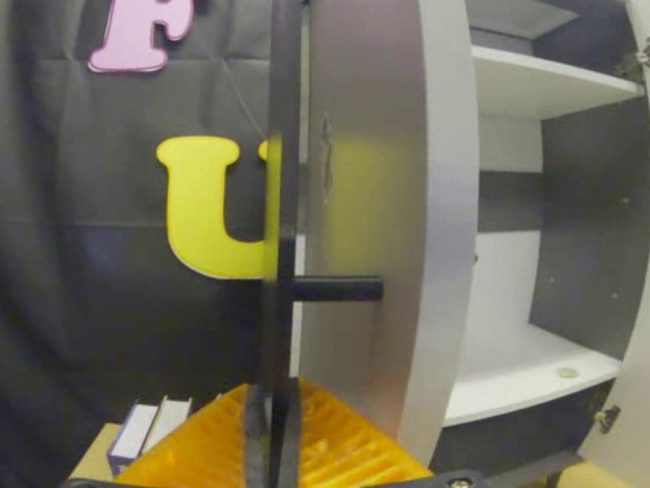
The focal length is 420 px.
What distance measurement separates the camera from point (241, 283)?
0.680 meters

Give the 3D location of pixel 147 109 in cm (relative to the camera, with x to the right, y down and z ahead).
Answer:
(-31.5, -26.8, 64.8)

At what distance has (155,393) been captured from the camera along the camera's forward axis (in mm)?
672

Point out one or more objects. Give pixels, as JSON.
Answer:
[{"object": "white shoe cabinet", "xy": [541, 84]}]

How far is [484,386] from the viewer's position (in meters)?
0.506

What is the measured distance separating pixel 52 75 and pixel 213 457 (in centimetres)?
81.7

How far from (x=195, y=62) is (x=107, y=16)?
0.242 metres

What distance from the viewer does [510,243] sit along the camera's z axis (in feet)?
2.020

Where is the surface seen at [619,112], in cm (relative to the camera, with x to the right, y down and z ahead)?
(44.5, -18.8, 46.6)

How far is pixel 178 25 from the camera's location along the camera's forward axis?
25.96 inches

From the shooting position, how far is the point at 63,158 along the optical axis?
0.613m

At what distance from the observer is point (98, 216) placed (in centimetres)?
63.9

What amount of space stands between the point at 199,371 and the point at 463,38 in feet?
2.356

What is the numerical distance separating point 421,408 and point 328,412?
0.029m

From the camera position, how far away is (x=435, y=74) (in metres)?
0.105
